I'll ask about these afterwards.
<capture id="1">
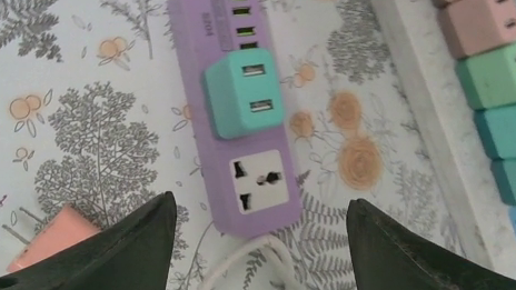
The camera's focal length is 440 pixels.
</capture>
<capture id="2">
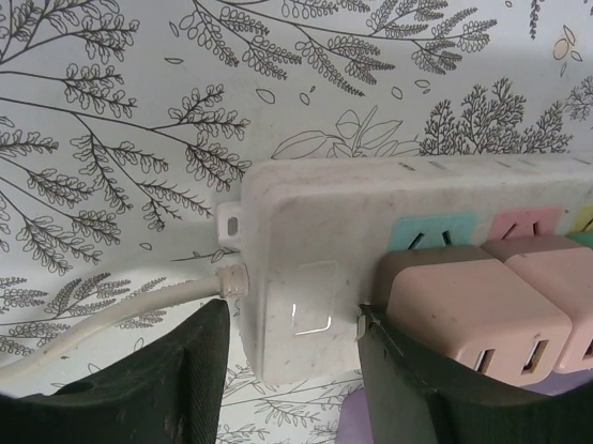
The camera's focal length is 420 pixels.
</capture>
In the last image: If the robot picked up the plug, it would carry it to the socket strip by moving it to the left in the frame.
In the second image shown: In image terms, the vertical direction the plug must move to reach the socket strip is up.
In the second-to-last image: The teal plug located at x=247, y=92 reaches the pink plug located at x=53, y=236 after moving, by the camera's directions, 9.8 cm left, 7.1 cm down and 0.5 cm forward.
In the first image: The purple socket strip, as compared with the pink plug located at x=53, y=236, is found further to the right in the image.
